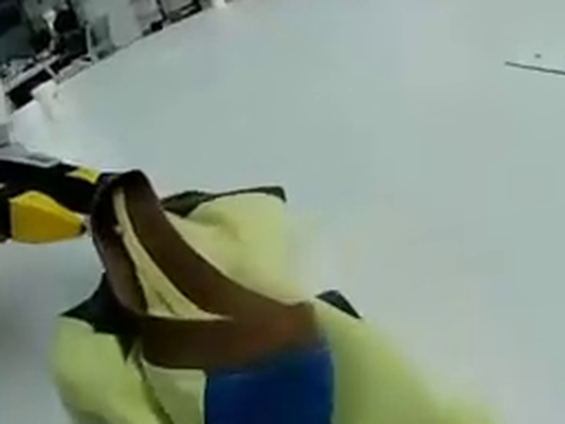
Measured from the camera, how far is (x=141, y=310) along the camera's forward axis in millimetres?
182

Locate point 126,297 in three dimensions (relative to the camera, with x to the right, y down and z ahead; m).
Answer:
(-0.067, 0.036, 0.189)

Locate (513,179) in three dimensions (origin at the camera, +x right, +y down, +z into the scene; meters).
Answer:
(0.143, -0.022, 0.265)

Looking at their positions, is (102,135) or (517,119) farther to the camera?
(102,135)

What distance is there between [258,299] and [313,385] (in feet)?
0.175

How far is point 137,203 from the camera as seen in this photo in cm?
22.6

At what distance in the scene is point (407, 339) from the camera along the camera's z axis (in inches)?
7.70

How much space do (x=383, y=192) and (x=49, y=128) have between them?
798mm

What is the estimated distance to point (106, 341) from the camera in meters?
0.208

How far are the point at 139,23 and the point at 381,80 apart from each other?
18.936ft

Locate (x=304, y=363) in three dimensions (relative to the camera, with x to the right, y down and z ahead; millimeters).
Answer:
(7, 49, 144)

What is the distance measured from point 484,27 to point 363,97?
0.250 meters

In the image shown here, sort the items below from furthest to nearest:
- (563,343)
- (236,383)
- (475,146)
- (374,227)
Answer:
1. (475,146)
2. (374,227)
3. (563,343)
4. (236,383)

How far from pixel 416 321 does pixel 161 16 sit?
608.3cm

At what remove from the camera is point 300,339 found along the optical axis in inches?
6.17

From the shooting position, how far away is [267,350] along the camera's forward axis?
0.152 meters

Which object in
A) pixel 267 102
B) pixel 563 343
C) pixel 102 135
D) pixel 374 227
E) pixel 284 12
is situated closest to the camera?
pixel 563 343

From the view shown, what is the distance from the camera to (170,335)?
0.540ft

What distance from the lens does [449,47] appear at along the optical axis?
0.503 metres

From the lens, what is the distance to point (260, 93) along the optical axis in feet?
1.810

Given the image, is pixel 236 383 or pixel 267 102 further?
pixel 267 102

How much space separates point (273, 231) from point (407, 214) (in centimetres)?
8.1

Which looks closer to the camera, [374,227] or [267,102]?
[374,227]
